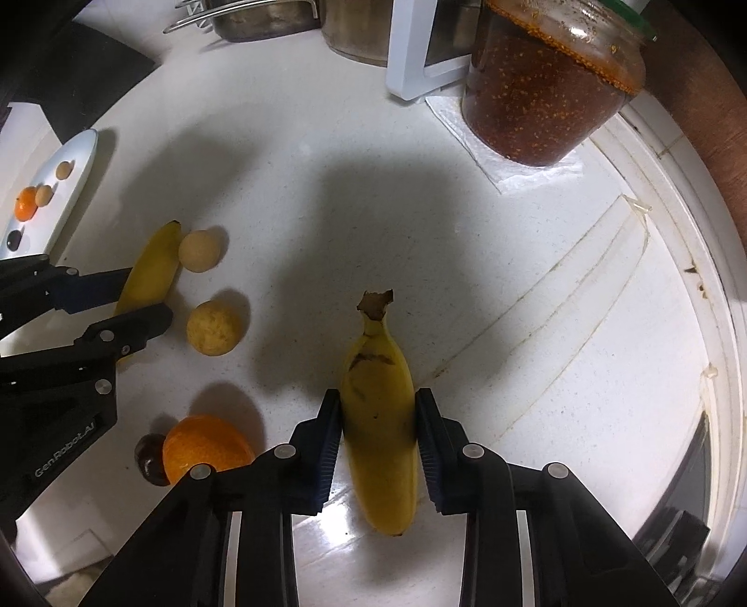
open gripper how much for the yellow banana at (377, 392)? Use metres. Round it.
Answer: 0.03 m
